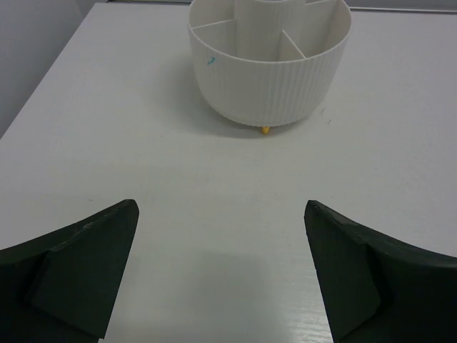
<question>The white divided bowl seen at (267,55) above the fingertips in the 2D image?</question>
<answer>yes</answer>
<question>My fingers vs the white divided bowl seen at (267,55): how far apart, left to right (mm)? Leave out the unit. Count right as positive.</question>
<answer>41</answer>
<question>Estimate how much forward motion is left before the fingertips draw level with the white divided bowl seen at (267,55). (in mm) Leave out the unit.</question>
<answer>163</answer>
